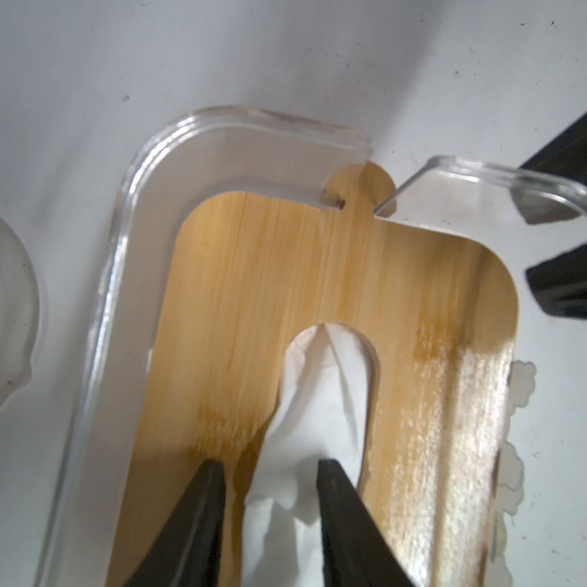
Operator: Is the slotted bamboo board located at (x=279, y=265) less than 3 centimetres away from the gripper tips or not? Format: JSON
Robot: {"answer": false}
